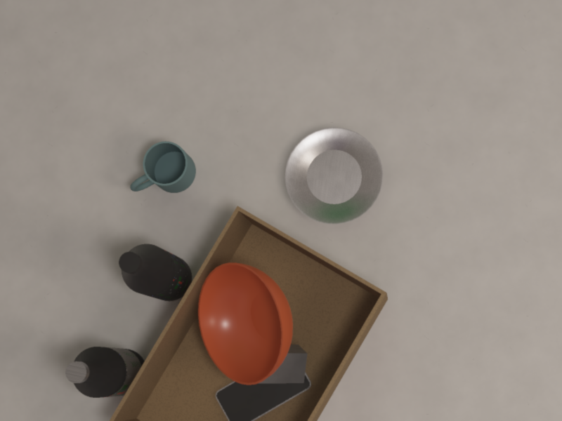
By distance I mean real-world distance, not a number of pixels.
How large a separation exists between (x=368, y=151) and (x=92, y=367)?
580 mm

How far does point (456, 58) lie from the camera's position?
201.2cm

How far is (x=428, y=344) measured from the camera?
1.956 m

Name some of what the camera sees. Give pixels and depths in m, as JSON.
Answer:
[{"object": "plate", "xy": [334, 175], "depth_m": 2.003}, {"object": "bowl", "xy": [244, 322], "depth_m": 1.893}]

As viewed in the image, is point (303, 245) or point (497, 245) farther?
point (497, 245)

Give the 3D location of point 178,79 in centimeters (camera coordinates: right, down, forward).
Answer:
(-17.3, -22.1, 205.4)

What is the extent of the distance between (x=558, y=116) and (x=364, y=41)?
1.121 ft

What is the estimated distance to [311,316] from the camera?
1.977 metres

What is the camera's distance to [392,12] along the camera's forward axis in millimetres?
2033

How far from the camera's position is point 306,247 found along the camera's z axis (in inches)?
71.83

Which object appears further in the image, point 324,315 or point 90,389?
point 324,315

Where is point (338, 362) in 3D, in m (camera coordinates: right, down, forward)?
(0.093, 0.245, 1.963)

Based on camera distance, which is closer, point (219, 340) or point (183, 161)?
point (219, 340)

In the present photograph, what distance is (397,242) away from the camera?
1.982 meters

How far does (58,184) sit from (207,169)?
254 mm

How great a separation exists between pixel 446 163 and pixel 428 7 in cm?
26.5

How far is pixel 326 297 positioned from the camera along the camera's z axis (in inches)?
77.91

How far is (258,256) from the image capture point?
78.68 inches
